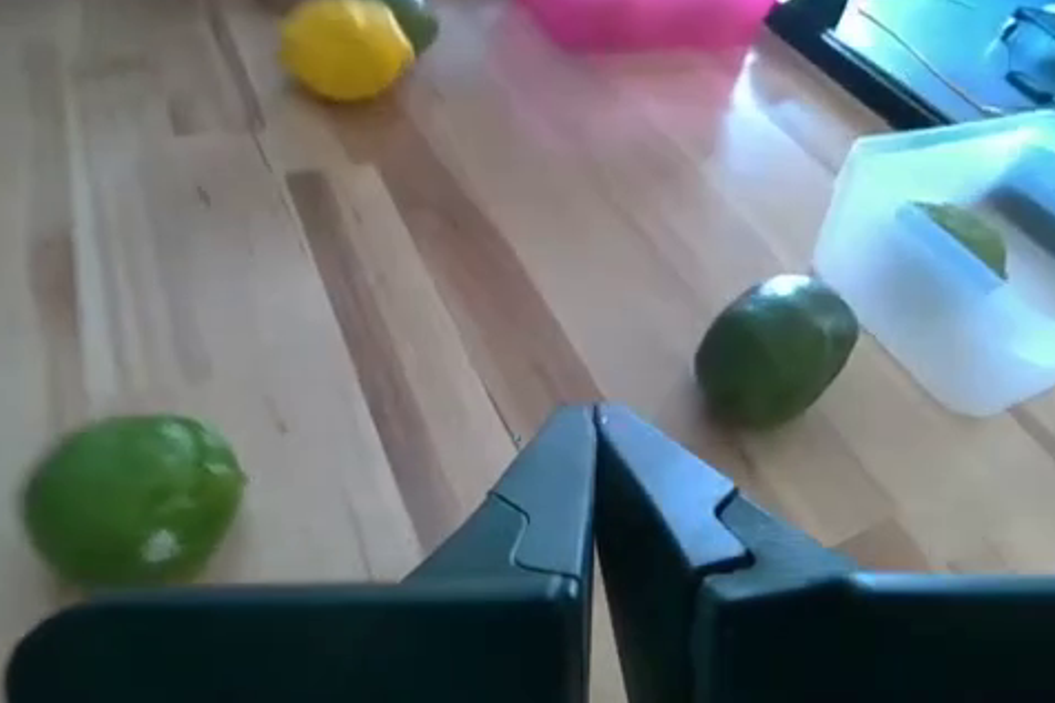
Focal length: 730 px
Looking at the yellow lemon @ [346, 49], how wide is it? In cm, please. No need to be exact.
6 centimetres
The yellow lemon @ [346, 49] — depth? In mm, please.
371 millimetres
